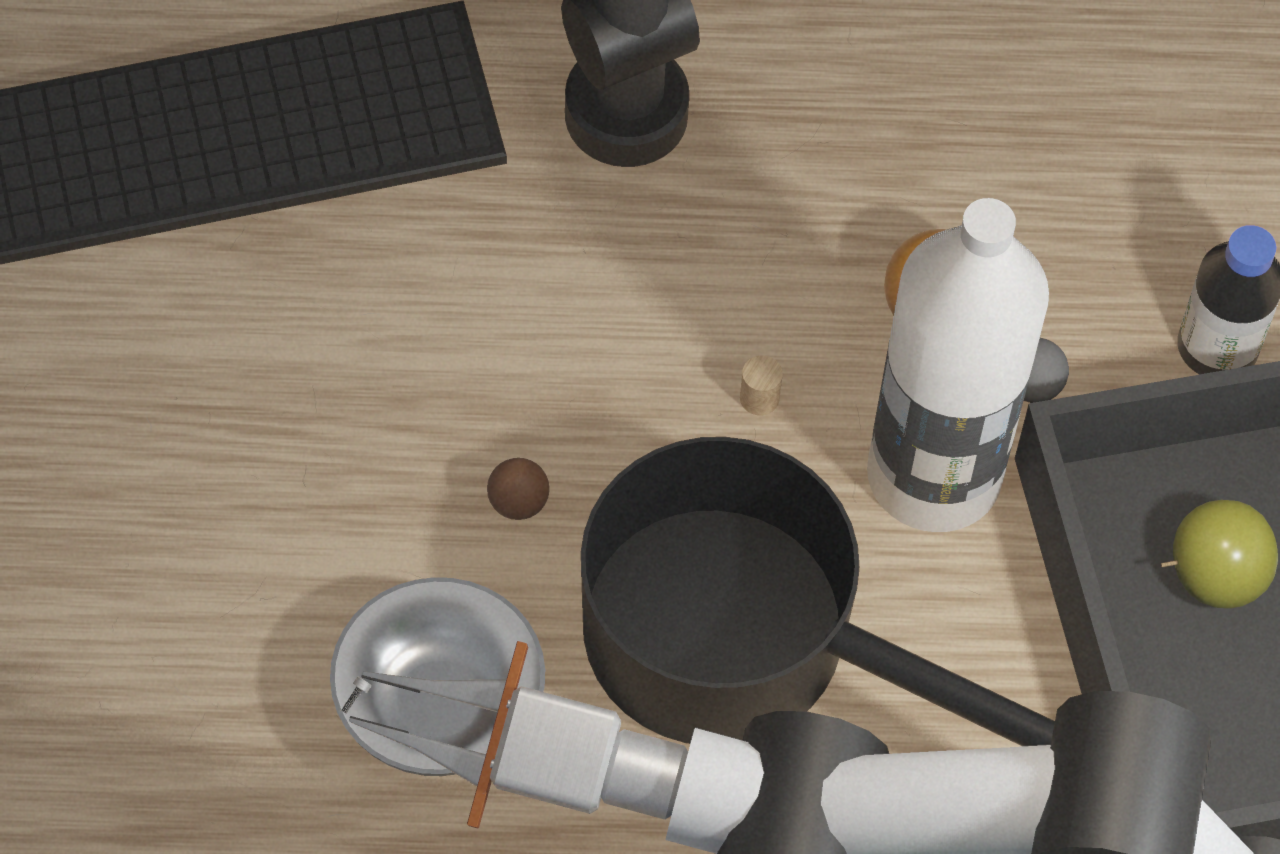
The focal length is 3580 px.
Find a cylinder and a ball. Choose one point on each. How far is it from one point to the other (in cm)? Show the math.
Cylinder: pixel (761, 385), depth ~ 230.4 cm
Ball: pixel (518, 488), depth ~ 225.9 cm
Offset across the image ~ 16.8 cm
Depth offset = 230.4 - 225.9 = 4.5 cm
Total distance = sqrt(offset across the image**2 + depth offset**2) = sqrt(16.8**2 + 4.5**2) = 17.4 cm
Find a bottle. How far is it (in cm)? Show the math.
Pixel: (956, 371)
Opposite edges: (888, 347), (1027, 381)
Apparent size = sqrt((1027 - 888)**2 + (381 - 347)**2) = 143 px
Actual size ~ 8.6 cm
Depth = focal length * actual size / apparent size = 3580 * 8.6 / 143 = 215.3 cm
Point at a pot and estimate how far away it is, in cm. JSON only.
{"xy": [741, 597], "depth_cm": 226.5}
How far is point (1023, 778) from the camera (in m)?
1.885
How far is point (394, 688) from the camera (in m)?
2.229
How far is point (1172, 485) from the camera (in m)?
2.312
